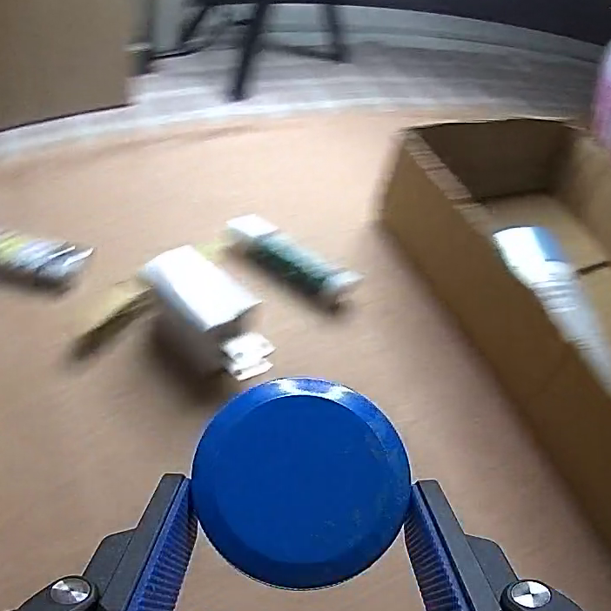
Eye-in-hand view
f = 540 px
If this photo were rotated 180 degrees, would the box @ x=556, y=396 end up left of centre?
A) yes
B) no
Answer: A)
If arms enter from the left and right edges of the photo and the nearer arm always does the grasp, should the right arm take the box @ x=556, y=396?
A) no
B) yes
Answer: B)
